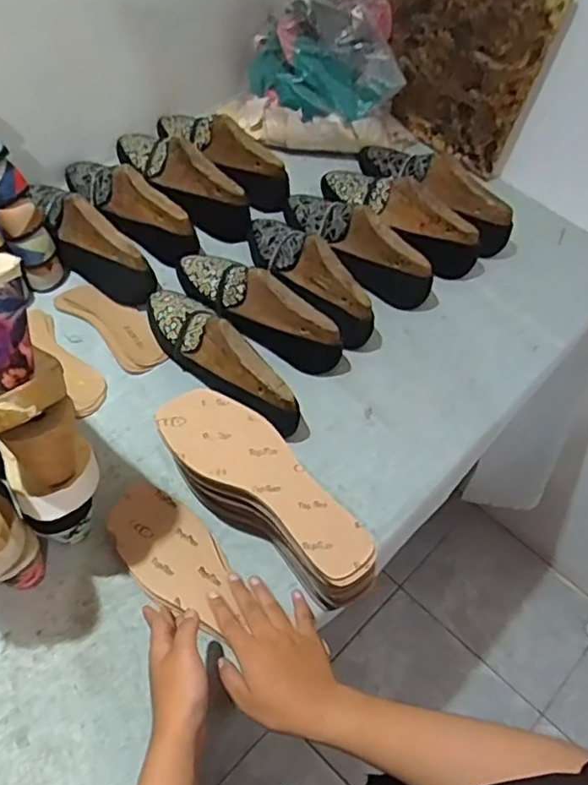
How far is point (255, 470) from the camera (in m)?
0.569
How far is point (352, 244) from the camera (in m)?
0.797
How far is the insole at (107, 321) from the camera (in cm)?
77.0
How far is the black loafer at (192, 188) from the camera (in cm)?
86.0
